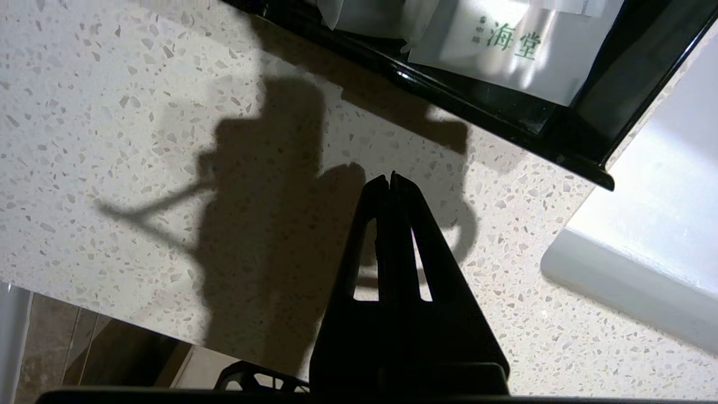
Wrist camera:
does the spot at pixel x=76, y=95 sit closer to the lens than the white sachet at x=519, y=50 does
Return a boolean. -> False
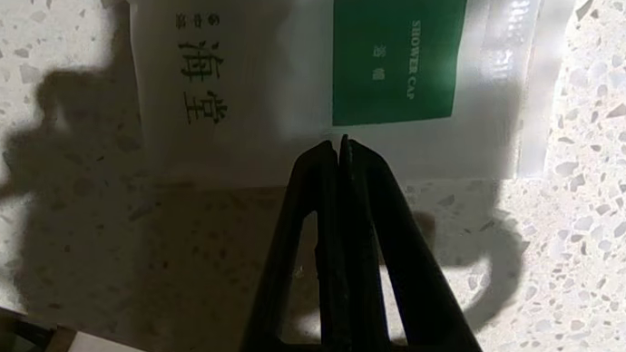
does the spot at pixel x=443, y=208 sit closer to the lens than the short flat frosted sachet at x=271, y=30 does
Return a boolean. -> False
